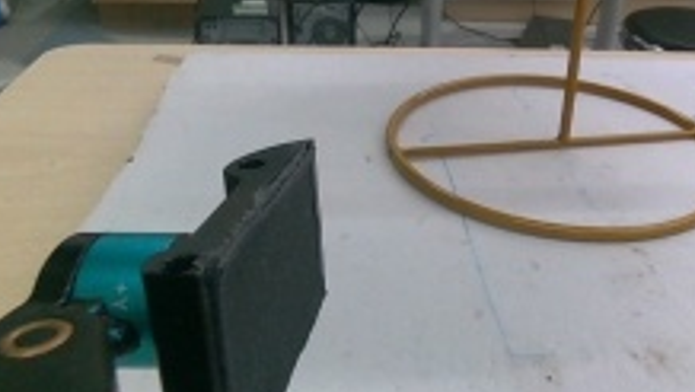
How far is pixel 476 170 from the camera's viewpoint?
0.293m

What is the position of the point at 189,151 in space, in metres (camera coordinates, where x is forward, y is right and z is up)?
(0.313, -0.066, 0.020)

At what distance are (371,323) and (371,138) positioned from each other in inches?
5.03

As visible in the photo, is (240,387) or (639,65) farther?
(639,65)

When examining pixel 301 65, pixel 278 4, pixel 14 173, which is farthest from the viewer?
pixel 278 4

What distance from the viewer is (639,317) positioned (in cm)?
21.1

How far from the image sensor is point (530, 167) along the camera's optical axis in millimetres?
297

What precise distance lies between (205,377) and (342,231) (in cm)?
18.3

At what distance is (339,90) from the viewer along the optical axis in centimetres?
37.1

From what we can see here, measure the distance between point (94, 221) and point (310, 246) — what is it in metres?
0.186

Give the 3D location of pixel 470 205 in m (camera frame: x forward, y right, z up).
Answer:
(0.264, 0.048, -0.004)

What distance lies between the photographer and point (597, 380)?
0.190 metres

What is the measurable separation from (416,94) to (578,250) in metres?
0.153

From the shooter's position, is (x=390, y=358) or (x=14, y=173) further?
(x=14, y=173)

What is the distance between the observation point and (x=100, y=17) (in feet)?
8.373

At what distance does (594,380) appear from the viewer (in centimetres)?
19.0

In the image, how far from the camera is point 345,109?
1.145 feet
